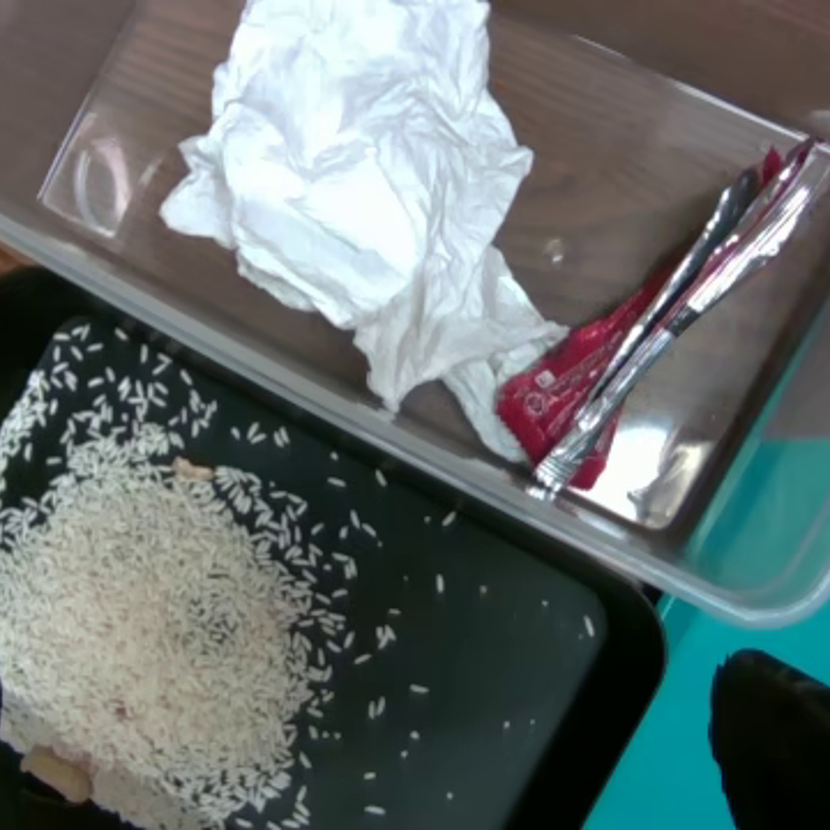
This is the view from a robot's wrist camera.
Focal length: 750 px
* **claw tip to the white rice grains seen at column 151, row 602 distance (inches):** 9
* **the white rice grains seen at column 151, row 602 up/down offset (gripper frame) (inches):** 5 down
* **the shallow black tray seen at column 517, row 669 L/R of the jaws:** right
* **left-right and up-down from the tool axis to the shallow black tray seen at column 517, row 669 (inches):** 2 to the right, 5 down
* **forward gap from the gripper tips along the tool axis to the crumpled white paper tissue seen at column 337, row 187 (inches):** 8
